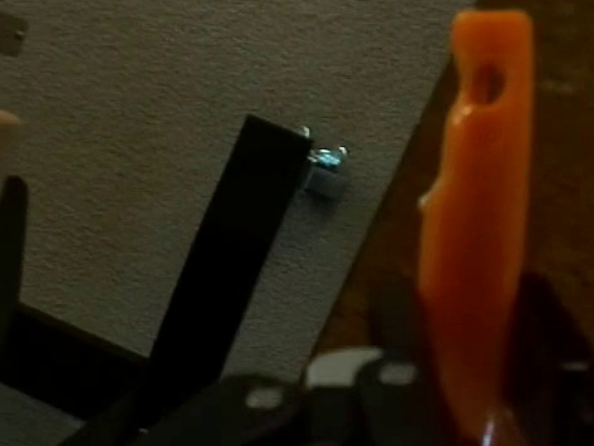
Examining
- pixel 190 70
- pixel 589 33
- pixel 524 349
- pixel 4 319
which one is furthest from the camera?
pixel 190 70

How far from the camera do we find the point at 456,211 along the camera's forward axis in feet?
0.504

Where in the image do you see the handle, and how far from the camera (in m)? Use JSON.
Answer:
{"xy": [482, 185], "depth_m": 0.152}

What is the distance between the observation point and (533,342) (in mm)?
149

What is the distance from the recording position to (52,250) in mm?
998

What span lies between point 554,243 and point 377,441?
12.1 centimetres

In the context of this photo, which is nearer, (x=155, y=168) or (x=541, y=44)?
(x=541, y=44)

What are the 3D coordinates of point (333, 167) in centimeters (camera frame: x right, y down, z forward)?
(3.7, -5.7, 95.4)

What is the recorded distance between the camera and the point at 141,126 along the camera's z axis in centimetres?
97.6

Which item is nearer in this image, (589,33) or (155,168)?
(589,33)

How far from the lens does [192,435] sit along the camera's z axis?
111mm

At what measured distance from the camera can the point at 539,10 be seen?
0.213 meters

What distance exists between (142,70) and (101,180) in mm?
124

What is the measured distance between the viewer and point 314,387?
133 mm

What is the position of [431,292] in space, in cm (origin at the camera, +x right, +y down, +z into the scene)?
(2.3, 1.2, 15.7)

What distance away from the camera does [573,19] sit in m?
0.211

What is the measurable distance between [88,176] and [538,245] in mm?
824

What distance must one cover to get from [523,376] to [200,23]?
0.851 m
